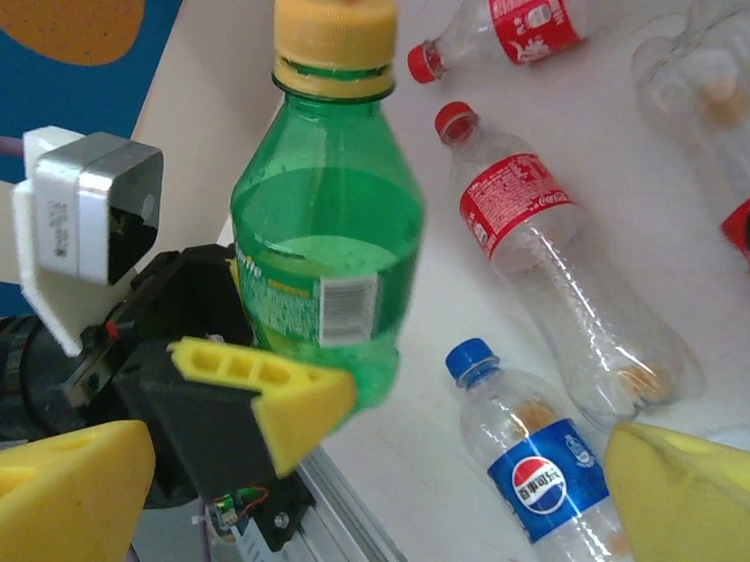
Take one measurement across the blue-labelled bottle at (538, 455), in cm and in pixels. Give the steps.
True size ≈ 5.3 cm
Opposite edges: (494, 484), (577, 431)
Apparent size = √((577 - 494)² + (484 - 431)²) = 98 px
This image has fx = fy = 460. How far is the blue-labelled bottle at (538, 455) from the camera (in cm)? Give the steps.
Depth = focal length × true size / apparent size = 460 × 5.3 / 98 = 24.9 cm
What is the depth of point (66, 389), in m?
0.153
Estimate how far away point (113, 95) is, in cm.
52.9
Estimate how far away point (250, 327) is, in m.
0.231
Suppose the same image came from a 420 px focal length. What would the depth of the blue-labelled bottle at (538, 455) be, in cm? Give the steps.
Depth = focal length × true size / apparent size = 420 × 5.3 / 98 = 22.7 cm
